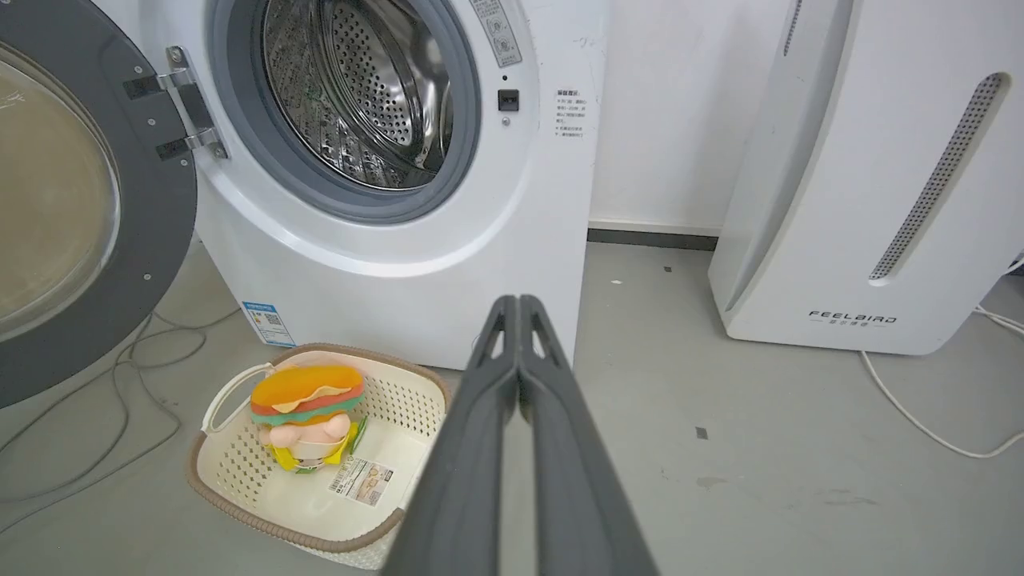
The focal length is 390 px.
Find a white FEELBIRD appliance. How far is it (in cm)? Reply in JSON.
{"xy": [873, 238], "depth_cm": 57.1}
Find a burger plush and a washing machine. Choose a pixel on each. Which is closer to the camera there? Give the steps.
Burger plush: at (304, 398), depth ≈ 52.5 cm
Washing machine: at (361, 133), depth ≈ 83.4 cm
Compare the depths: 52.5 < 83.4
Closer: burger plush
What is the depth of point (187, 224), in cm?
51.4
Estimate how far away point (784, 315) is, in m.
0.703
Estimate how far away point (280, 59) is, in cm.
67.9
